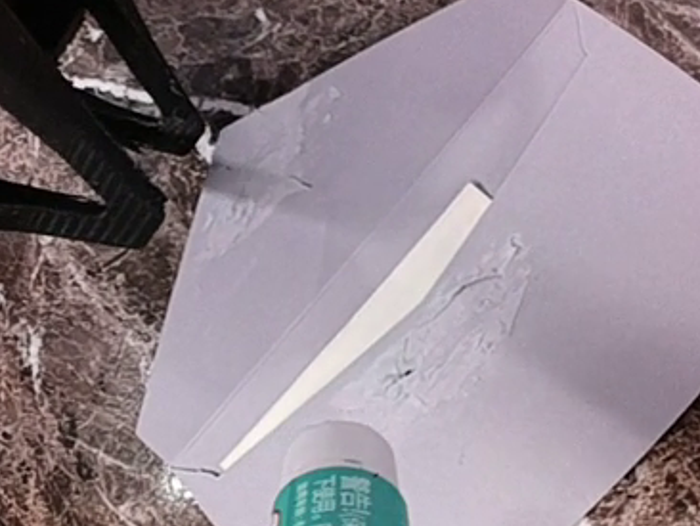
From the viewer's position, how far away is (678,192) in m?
0.179

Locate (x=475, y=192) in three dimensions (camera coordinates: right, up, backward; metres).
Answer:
(0.039, 0.022, -0.203)

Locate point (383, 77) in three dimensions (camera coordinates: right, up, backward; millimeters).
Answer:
(12, 63, -218)

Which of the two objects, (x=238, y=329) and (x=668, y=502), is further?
(x=238, y=329)

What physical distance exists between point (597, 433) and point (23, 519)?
9.61 inches

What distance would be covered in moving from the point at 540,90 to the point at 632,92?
1.17 inches

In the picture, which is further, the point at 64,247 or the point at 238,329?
the point at 64,247

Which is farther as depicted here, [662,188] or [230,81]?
[230,81]

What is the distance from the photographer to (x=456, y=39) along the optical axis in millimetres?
212

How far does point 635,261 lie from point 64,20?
19.3cm

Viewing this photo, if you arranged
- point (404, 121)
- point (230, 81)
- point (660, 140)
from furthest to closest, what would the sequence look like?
point (230, 81), point (404, 121), point (660, 140)

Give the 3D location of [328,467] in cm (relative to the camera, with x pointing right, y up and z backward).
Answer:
(-0.4, -3.3, -10.4)

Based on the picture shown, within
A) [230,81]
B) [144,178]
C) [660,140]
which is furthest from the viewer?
[230,81]

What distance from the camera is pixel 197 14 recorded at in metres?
0.259

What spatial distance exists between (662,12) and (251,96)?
0.497 feet

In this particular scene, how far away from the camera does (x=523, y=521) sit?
18.2cm

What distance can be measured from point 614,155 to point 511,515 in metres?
0.113

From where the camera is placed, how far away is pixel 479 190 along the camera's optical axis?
0.665 ft

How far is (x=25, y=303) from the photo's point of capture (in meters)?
0.274

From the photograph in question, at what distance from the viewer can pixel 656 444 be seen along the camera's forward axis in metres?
0.172

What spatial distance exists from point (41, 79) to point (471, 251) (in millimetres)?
132

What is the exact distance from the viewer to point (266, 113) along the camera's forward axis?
0.201 metres

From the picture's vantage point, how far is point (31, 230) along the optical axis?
161mm
